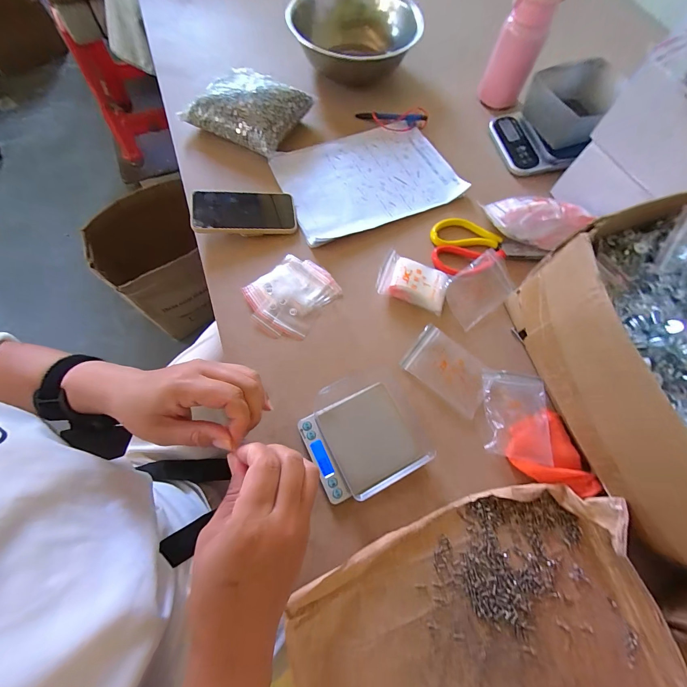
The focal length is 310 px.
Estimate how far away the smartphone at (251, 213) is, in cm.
50.1
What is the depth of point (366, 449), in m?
0.372
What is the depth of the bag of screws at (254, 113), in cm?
57.4
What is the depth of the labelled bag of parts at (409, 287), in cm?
47.6
